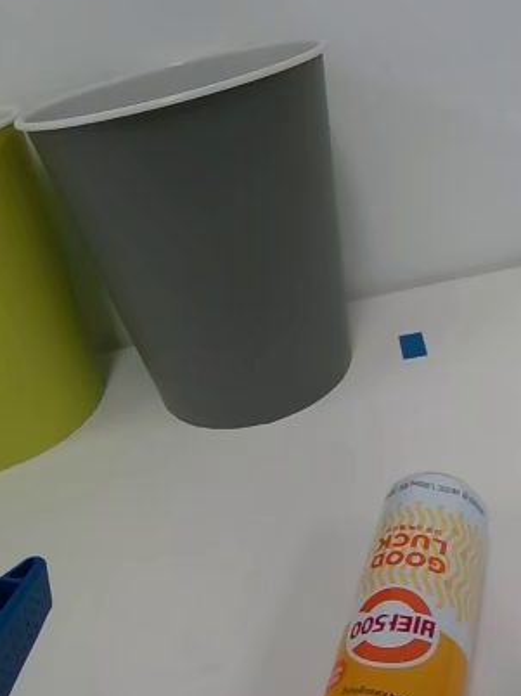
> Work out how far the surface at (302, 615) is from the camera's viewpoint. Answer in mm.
The range from the camera to the surface at (302, 615) is 336 mm.
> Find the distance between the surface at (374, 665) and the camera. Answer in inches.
In this image, the depth of the surface at (374, 665) is roughly 9.6 in.
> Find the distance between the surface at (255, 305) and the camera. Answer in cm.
The surface at (255, 305) appears at a camera distance of 44.4 cm.
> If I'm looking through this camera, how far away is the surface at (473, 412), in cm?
From the lens, the surface at (473, 412) is about 44.5 cm away.
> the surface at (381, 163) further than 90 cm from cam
No.
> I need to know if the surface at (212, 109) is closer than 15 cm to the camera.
No.
